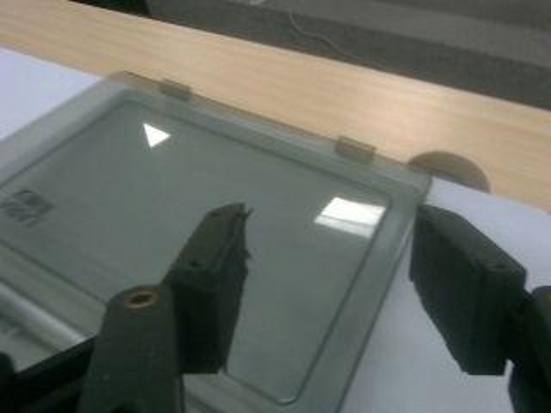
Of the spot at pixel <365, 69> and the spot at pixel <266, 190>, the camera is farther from the spot at pixel <365, 69>.
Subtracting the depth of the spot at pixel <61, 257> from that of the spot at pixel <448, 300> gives -10.4 cm.
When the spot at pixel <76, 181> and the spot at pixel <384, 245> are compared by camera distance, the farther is the spot at pixel <76, 181>.
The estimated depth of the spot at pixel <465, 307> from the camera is 7.2 cm.
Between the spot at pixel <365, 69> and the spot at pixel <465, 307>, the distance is 23.8 cm.
